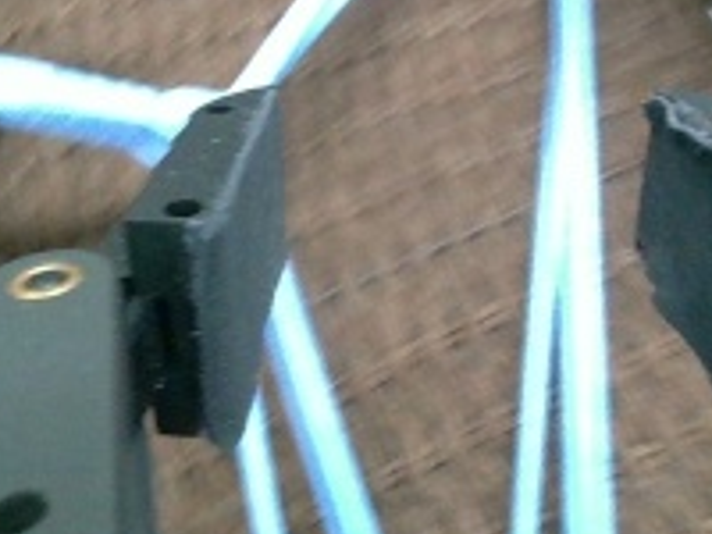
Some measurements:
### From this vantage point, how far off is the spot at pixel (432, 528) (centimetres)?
About 20.4 cm.

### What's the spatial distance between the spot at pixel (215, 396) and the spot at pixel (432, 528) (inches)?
It comes to 5.2 in.

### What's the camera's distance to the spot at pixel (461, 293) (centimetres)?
Close to 22.4 cm.

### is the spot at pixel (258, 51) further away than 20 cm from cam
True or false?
True

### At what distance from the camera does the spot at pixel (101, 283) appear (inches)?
Roughly 3.1 in.

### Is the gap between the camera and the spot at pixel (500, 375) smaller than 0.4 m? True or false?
True

